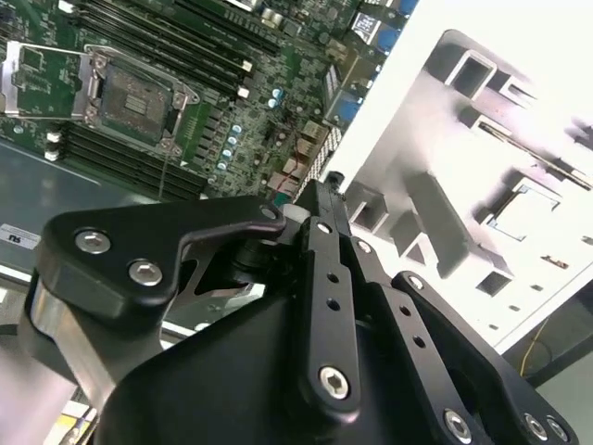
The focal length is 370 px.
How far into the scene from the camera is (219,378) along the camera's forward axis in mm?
64

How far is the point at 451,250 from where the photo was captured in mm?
273

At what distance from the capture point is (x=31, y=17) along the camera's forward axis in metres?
0.30

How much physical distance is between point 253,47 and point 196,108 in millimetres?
75

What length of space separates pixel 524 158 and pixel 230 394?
0.39 metres

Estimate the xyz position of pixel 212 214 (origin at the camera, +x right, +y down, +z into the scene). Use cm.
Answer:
(-2.3, -0.1, 10.1)

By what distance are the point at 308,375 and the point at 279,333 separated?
1.8 centimetres

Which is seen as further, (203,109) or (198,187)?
(198,187)

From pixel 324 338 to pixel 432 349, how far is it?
0.096 feet

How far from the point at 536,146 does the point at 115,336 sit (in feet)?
1.32

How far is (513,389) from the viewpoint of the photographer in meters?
0.09

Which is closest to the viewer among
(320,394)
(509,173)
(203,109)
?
(320,394)

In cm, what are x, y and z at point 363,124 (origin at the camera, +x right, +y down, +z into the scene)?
(3.4, -4.8, 18.4)

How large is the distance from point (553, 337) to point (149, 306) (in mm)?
2051

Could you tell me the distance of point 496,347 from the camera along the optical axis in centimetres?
51.3

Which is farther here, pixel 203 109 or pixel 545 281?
pixel 545 281

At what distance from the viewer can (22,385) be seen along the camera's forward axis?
0.39 m

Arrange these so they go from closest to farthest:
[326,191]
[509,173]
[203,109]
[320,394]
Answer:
[320,394] → [326,191] → [203,109] → [509,173]

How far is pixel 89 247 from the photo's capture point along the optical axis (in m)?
0.07

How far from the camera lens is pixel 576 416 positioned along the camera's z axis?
1613 mm

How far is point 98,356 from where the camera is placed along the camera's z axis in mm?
65

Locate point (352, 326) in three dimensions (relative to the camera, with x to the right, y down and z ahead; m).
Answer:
(0.013, 0.024, 0.081)

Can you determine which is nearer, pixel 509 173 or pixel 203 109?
pixel 203 109
